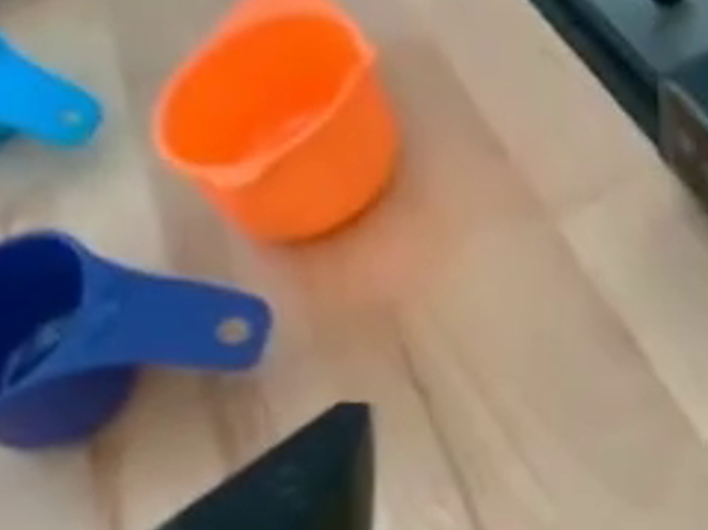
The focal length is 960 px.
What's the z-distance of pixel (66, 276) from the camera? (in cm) About 37.5 centimeters.
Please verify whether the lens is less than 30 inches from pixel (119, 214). Yes.
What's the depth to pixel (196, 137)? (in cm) About 39.1 centimeters.
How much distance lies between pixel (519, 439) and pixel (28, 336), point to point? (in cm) About 19.8 centimeters.
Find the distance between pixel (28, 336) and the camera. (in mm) About 386 millimeters.
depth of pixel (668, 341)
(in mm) About 295 millimeters.
